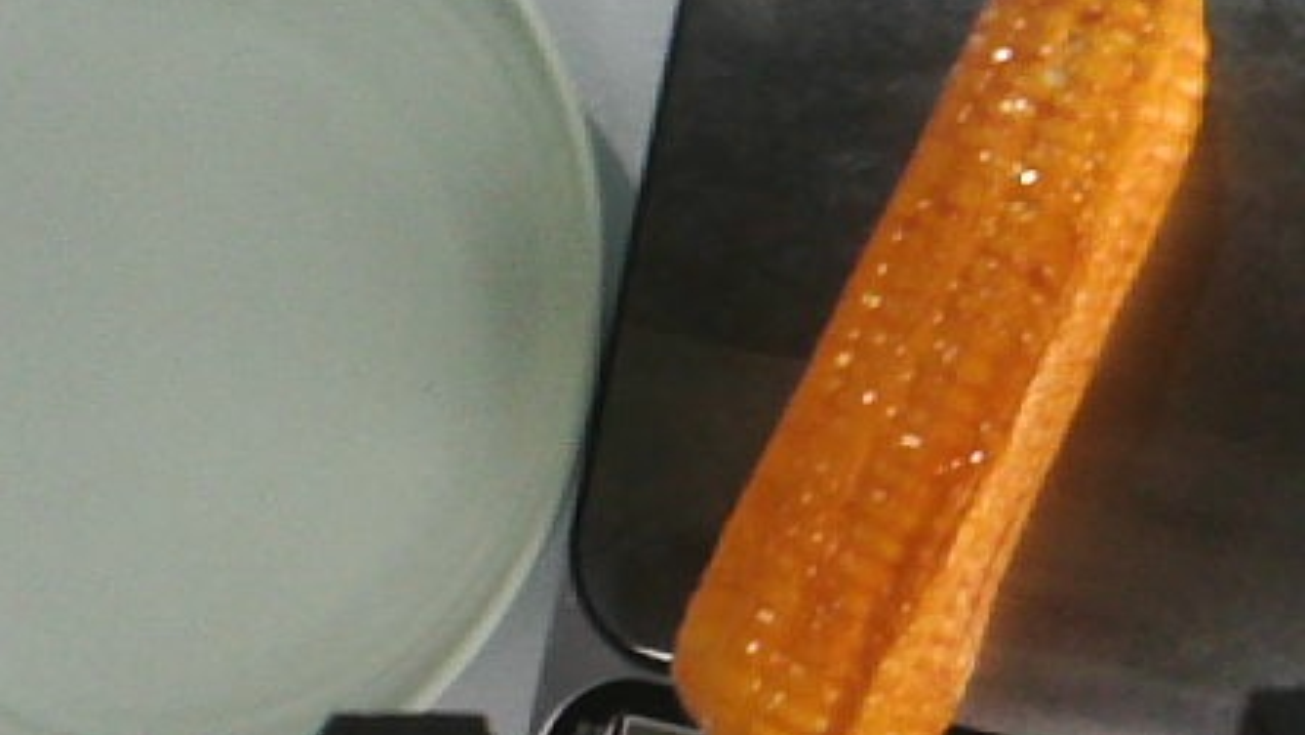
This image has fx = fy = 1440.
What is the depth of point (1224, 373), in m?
0.226
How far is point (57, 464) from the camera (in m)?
0.296
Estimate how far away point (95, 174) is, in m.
0.301
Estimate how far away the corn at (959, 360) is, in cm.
20.1
